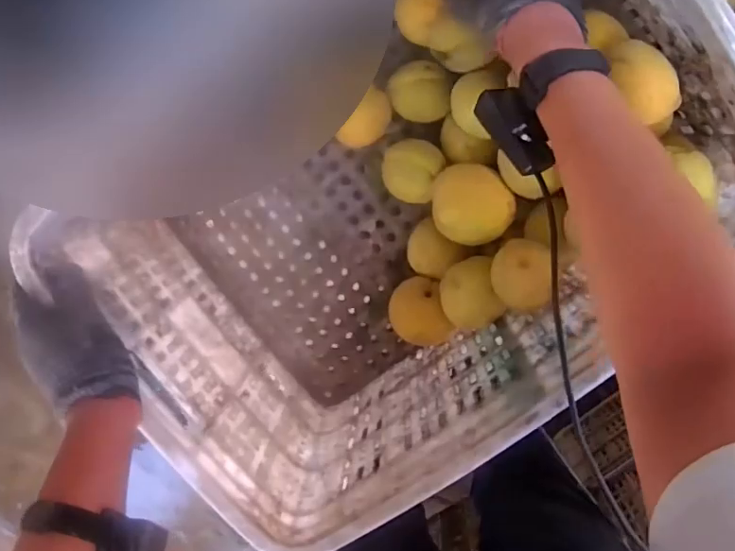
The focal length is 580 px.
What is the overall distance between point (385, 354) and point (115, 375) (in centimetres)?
36.6

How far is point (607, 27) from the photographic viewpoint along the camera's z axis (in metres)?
0.431

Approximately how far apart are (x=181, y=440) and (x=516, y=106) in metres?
0.362

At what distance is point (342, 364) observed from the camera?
2.278ft

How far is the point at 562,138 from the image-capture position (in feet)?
1.224

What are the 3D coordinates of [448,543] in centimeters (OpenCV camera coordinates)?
(20.6, 63.4, 127.2)

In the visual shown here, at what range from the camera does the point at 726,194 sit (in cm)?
44.4

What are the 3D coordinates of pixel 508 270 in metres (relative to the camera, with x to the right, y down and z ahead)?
(0.126, -0.005, 0.509)

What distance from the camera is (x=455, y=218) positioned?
1.869 feet

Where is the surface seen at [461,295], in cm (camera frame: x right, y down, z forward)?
(9.1, 1.8, 56.0)

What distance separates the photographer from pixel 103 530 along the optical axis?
0.311 meters

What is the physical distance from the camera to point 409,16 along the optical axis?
0.525 meters

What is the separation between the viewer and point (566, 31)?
394 mm

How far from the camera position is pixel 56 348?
37.3 cm
